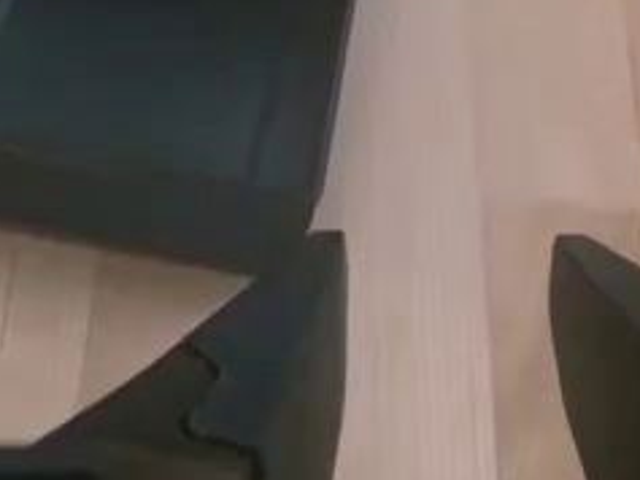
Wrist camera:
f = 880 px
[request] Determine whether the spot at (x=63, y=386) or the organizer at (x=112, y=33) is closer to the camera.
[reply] spot at (x=63, y=386)
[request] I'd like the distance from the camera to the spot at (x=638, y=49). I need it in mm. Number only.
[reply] 243
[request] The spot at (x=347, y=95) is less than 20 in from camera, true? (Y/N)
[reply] Y
